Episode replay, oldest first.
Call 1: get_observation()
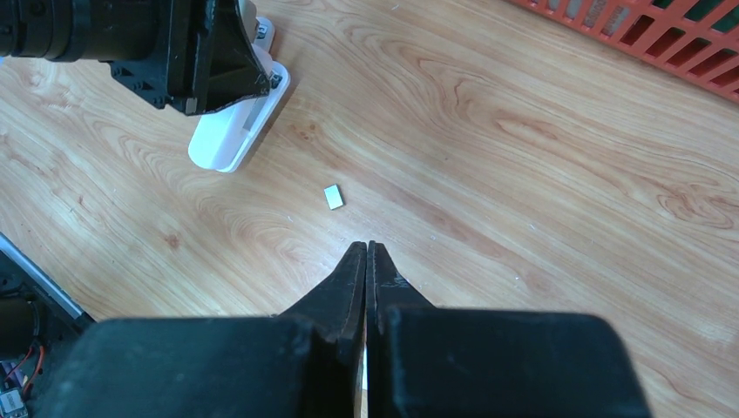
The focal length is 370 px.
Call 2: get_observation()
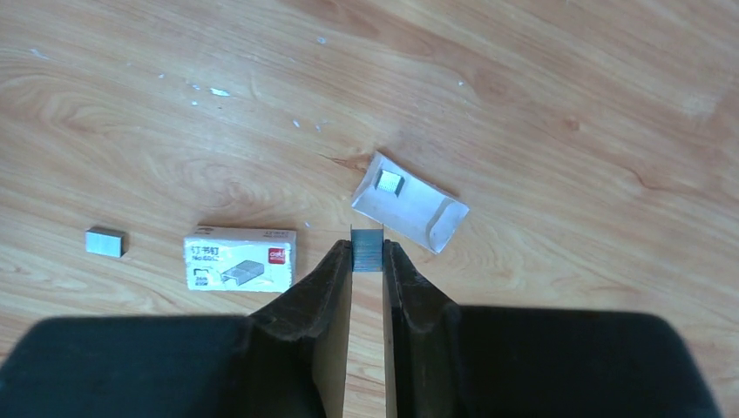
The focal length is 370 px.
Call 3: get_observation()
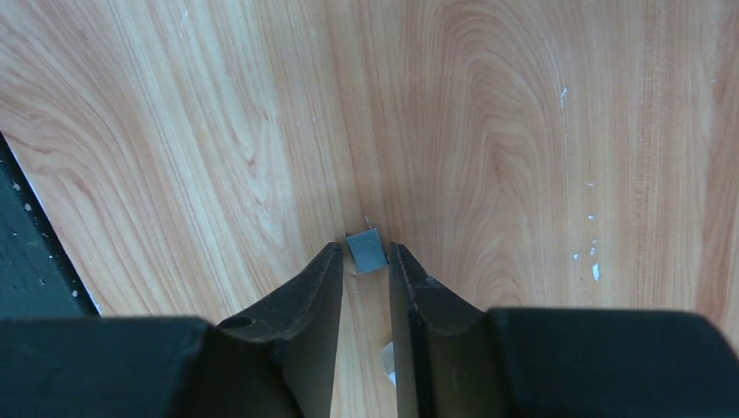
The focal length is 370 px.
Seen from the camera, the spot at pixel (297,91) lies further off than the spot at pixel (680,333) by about 3.9 inches.
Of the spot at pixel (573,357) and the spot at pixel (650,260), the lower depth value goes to the spot at pixel (573,357).
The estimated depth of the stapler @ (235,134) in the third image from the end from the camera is 11.7 inches.
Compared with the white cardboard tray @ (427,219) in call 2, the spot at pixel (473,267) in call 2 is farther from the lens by 1.2 inches.
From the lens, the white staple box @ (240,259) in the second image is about 7.4 inches away.
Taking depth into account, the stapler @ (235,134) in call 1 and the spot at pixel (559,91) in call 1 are 10.1 inches apart.
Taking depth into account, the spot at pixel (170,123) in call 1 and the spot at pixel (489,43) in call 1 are 12.4 inches apart.
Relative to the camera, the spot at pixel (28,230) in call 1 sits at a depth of 16.3 inches.
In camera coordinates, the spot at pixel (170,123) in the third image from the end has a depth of 15.0 inches.
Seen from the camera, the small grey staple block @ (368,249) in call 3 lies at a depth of 5.9 inches.
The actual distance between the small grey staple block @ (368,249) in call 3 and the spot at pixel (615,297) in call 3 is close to 4.6 inches.
